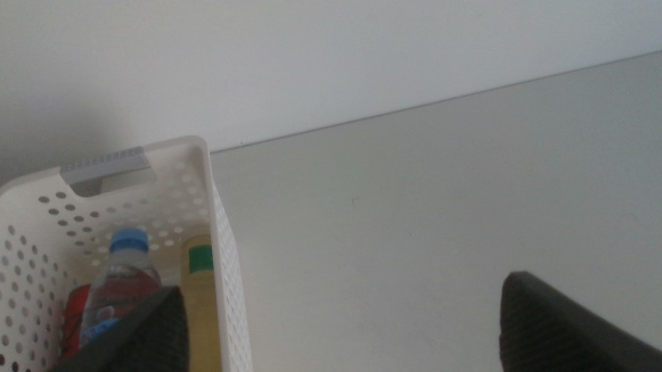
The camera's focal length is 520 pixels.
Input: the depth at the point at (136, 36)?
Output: roughly 19.7 inches
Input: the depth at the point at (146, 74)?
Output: roughly 21.0 inches
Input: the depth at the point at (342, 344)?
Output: roughly 18.6 inches
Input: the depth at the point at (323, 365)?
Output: roughly 18.2 inches
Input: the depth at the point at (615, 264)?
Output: roughly 18.9 inches
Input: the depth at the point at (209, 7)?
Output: roughly 19.2 inches
